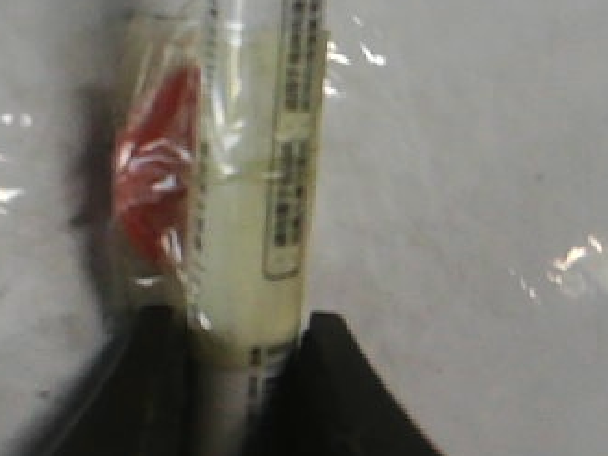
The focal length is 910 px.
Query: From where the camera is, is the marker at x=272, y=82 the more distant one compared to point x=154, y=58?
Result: No.
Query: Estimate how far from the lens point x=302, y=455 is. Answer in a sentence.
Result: It's 10.2 centimetres away.
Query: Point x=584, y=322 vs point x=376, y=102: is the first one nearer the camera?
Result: No.
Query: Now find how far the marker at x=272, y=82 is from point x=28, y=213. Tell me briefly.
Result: About 4.9 centimetres.
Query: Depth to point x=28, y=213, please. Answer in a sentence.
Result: That's 12.8 centimetres.
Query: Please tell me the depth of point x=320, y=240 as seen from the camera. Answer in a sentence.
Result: That's 16.5 centimetres.
